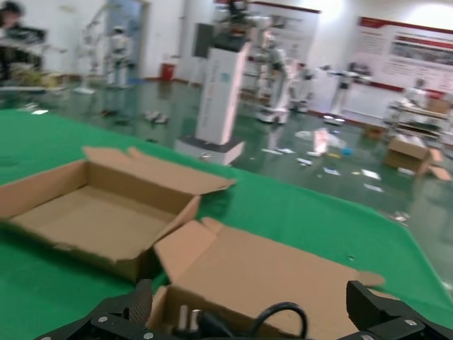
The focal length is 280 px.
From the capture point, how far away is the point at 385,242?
583 millimetres

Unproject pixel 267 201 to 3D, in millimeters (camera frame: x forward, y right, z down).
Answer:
(650, 91, 70)

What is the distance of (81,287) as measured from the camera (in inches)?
13.08

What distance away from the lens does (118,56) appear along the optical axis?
5.357 metres

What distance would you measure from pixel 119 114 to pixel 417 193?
416.4 centimetres

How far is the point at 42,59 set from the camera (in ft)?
13.114

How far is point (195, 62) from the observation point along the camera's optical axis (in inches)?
254.40

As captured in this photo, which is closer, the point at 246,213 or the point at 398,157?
the point at 246,213

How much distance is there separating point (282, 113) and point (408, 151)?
2383 millimetres

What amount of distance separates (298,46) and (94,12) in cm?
411.9

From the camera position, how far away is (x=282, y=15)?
6036 mm

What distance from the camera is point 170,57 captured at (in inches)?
251.93

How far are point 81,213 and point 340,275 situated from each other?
43.6 centimetres

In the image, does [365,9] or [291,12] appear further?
[291,12]

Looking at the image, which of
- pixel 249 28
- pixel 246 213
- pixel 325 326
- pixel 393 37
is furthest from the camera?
pixel 393 37

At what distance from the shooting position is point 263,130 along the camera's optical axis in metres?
4.859

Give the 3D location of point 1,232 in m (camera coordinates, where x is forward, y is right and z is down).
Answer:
(0.390, -0.323, 0.086)
